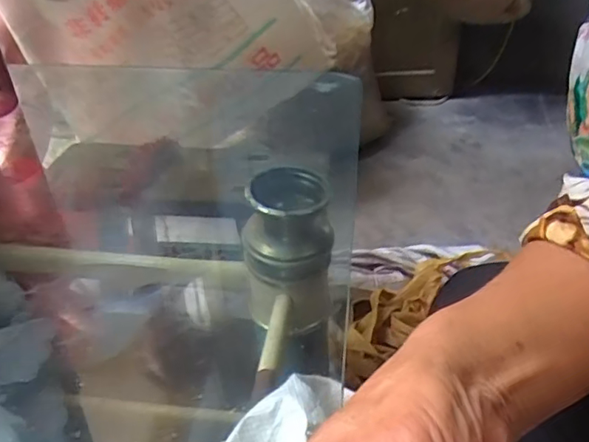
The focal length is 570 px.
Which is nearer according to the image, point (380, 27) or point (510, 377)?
point (510, 377)

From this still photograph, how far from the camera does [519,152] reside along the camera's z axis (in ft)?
4.840

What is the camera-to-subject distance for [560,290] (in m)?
0.277

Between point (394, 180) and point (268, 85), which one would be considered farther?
point (394, 180)

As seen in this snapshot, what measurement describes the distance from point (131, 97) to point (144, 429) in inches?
21.53

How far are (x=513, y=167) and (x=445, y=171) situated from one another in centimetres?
18.9

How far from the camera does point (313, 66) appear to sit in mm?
1089

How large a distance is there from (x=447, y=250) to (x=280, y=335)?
576mm

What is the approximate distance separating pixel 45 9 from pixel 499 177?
3.392 ft

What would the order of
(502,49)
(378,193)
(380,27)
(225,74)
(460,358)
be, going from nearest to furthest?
1. (460,358)
2. (225,74)
3. (378,193)
4. (380,27)
5. (502,49)

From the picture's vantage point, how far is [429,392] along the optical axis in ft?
0.653

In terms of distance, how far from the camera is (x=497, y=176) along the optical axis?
1374 millimetres

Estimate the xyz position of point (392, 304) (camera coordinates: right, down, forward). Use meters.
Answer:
(0.145, 0.124, 0.832)

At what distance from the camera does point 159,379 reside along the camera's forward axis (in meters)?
0.762

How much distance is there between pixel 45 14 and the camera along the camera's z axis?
33.74 inches

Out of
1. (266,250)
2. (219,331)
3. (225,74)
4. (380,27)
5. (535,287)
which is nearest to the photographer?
(535,287)

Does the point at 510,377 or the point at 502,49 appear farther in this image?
the point at 502,49

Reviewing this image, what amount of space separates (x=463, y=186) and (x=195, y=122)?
2.133ft

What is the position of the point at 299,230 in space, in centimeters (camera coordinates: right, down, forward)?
(0.4, 0.8, 46.8)

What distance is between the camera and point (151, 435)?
67.6 cm

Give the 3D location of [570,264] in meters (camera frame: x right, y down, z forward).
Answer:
(0.146, 0.023, 0.295)

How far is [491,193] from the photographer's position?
4.328 feet

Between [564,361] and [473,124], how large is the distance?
1495mm
